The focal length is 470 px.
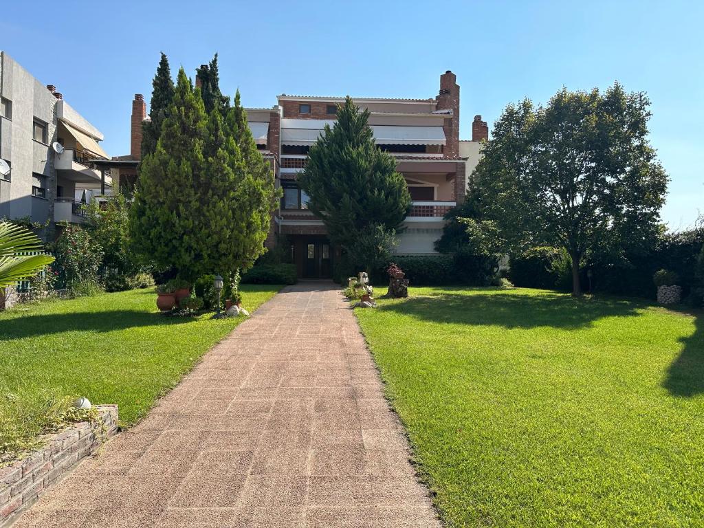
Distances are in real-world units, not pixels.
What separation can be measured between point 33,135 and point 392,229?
18.4 meters

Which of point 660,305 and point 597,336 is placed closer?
point 597,336

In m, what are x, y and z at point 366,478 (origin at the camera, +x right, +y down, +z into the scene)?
(0.11, 1.69, 3.70)

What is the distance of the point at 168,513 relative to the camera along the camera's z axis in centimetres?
320

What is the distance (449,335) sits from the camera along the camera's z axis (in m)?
9.75

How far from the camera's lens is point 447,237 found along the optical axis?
26234mm

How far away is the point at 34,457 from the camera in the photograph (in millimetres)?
3373

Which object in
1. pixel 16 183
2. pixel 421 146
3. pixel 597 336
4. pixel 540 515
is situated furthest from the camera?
pixel 421 146

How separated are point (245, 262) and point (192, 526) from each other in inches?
414

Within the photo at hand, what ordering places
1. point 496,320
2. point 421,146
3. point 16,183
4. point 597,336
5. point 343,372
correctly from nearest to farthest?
1. point 343,372
2. point 597,336
3. point 496,320
4. point 16,183
5. point 421,146

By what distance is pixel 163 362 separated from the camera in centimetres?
712

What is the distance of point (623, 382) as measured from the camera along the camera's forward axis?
6336 mm

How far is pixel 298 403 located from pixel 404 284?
1191 cm

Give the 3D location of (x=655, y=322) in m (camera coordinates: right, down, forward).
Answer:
(7.79, 1.49, 12.04)

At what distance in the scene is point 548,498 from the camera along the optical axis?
3305mm

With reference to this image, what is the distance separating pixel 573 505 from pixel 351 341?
20.6 feet

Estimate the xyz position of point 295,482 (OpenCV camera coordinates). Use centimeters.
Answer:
(-43, 169, 362)

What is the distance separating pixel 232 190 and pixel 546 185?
447 inches

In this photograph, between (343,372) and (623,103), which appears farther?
(623,103)

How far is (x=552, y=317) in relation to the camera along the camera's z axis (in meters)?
12.8

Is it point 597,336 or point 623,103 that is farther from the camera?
point 623,103

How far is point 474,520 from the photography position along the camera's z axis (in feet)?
10.1

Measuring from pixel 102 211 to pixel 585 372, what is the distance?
783 inches
